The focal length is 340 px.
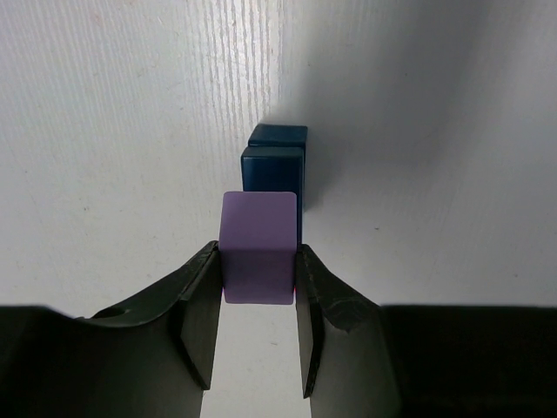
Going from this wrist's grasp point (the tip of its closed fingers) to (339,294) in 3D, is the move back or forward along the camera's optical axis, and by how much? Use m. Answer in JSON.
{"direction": "back", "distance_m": 0.062}

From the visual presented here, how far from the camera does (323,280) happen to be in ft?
0.32

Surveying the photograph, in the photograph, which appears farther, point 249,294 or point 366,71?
point 366,71

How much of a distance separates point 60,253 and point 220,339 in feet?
0.50

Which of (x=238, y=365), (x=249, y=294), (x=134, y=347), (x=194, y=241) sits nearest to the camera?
(x=134, y=347)

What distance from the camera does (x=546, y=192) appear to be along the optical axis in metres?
0.20

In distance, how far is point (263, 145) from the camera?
0.17 metres

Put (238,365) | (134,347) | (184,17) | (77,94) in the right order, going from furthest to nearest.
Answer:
(238,365) → (77,94) → (184,17) → (134,347)

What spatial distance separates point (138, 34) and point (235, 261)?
0.450ft

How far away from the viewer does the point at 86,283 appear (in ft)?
0.95

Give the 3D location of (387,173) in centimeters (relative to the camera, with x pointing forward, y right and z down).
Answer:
(20.5, 7.0, -2.3)

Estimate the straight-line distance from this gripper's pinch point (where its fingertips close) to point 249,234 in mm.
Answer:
17

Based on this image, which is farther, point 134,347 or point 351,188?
point 351,188

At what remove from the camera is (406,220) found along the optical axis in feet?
0.72

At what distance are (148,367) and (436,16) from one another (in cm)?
18.7

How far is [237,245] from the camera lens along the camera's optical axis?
13.3 cm

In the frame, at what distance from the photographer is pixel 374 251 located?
23.5 centimetres

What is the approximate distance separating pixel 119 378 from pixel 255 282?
0.09m

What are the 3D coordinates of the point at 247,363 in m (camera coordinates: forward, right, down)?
(0.319, -0.023, 0.141)

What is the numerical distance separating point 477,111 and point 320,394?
0.17m

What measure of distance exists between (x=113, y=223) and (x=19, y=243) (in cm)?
9.3

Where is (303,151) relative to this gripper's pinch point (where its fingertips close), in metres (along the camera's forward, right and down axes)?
(0.018, 0.021, -0.046)

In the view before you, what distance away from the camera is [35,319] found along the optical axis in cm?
3.6

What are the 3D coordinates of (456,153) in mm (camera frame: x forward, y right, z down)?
(194, 106, -33)

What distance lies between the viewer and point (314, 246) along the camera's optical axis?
0.785 ft

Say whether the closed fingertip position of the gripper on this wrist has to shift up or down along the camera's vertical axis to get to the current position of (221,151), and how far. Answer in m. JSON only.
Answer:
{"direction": "up", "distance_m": 0.054}

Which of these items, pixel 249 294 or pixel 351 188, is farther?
pixel 351 188
